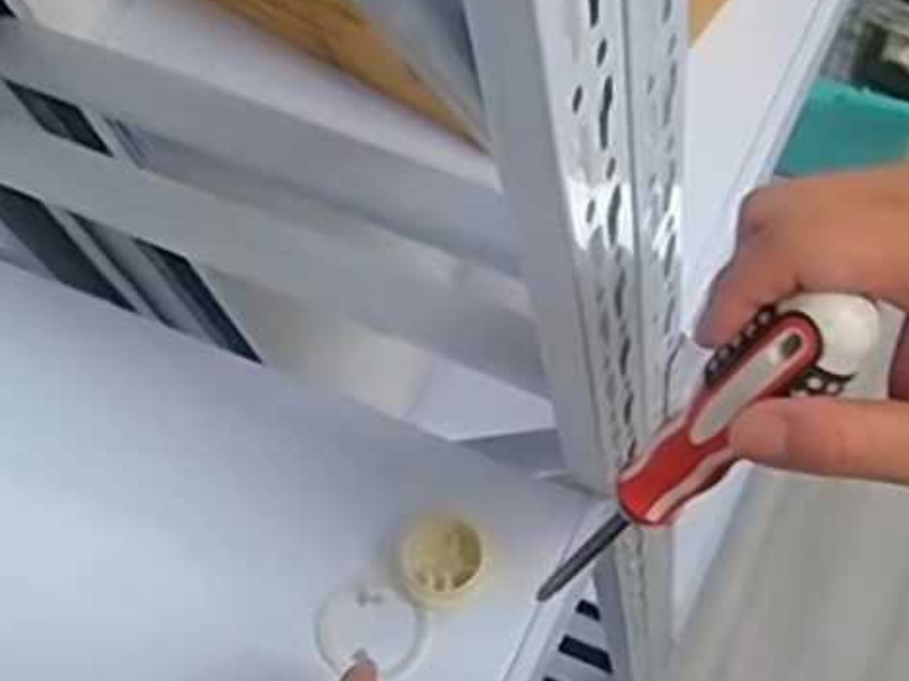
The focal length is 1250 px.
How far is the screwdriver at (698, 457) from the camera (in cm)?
40.3
